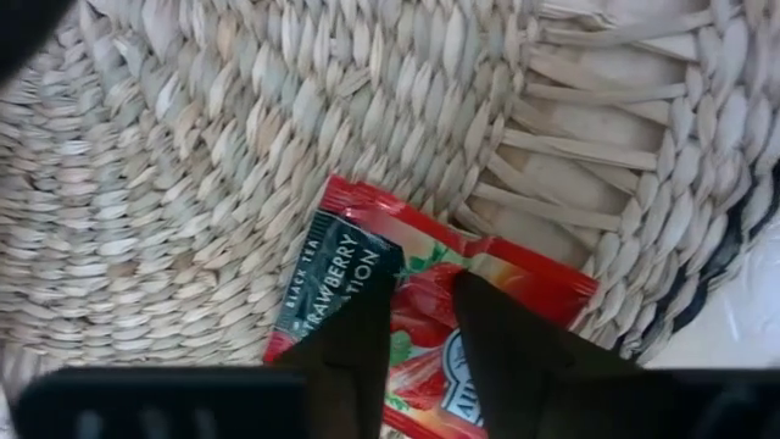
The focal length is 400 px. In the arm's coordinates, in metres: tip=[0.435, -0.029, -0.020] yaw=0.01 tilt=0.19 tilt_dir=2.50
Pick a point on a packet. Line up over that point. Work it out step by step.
Packet: pixel (421, 251)
Going straight down, the gripper lands at: (428, 291)
Error right in the image ~ -0.002 m
Error up in the image ~ 0.014 m
Image right, in the arm's axes = (cos(yaw), sin(yaw)) = (cos(0.01), sin(0.01)) = (1.000, 0.010)
Image up, in the arm's axes = (-sin(yaw), cos(yaw)) = (-0.010, 1.000)
Move = error right * image right + error up * image up = -0.002 * (1.000, 0.010) + 0.014 * (-0.010, 1.000) = (-0.002, 0.014) m
New position = tip + move = (0.435, -0.029) + (-0.002, 0.014) = (0.433, -0.015) m
Length of the move = sqrt((-0.002)**2 + 0.014**2) = 0.014 m
Lined up before the move (within 0.02 m)? 0.014 < 0.02, so yes
